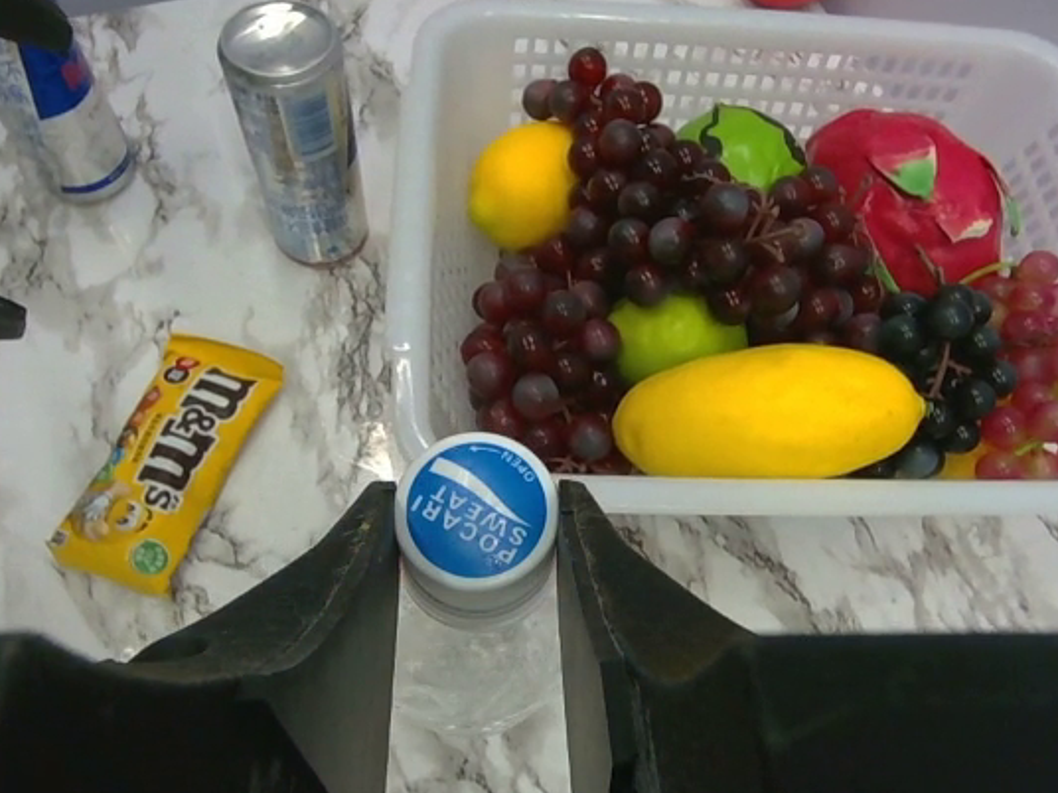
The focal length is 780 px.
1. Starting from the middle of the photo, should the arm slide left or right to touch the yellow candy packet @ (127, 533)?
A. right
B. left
B
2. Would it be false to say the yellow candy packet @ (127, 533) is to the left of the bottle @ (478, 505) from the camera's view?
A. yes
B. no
B
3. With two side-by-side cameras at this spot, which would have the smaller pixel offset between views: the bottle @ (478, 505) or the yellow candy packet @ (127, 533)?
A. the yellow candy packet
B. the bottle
A
